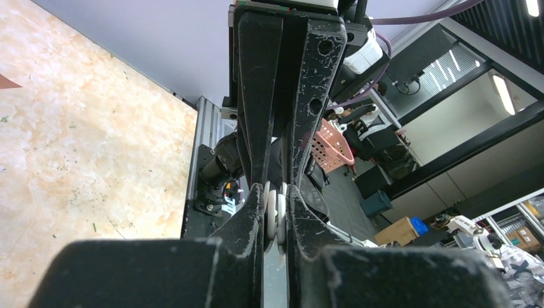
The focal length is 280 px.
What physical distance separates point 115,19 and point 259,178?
2.376ft

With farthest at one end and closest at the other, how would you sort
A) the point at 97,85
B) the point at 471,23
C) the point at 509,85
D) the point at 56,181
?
the point at 471,23 → the point at 509,85 → the point at 97,85 → the point at 56,181

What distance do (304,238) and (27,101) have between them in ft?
1.833

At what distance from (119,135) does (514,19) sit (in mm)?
4511

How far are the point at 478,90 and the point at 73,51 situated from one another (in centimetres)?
461.4

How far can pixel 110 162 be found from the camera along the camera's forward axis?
49.4cm

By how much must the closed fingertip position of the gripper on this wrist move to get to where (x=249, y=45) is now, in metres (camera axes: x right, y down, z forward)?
(-0.014, -0.076, -0.003)

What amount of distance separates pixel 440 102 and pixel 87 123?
4524 millimetres

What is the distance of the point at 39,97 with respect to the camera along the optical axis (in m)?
0.460

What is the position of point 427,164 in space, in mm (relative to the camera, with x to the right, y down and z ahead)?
(2172, 155, 3959)

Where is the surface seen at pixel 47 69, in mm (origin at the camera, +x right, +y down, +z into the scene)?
(-420, -155, 503)

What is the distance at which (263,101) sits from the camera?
159 mm

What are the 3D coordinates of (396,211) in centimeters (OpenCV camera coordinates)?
(183.0, 88.1, 421.9)

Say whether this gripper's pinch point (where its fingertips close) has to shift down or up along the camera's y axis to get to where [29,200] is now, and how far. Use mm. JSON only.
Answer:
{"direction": "down", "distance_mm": 43}

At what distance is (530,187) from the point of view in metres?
3.386

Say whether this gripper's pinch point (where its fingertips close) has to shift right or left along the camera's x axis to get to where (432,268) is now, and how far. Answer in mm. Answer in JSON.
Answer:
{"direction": "right", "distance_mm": 18}

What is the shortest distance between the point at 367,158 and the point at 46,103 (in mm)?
4189

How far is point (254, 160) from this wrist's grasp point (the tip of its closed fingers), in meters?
0.028

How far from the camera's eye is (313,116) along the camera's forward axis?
166mm

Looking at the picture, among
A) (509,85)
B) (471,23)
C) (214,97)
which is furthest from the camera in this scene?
(471,23)

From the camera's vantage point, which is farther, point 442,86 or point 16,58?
point 442,86

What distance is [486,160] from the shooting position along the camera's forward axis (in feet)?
11.806

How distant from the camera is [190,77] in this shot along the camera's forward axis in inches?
32.09

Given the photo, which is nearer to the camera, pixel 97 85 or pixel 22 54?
pixel 22 54

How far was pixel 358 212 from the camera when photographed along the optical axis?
3.904 m

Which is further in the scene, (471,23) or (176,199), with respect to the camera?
(471,23)

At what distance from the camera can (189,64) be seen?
2.583 ft
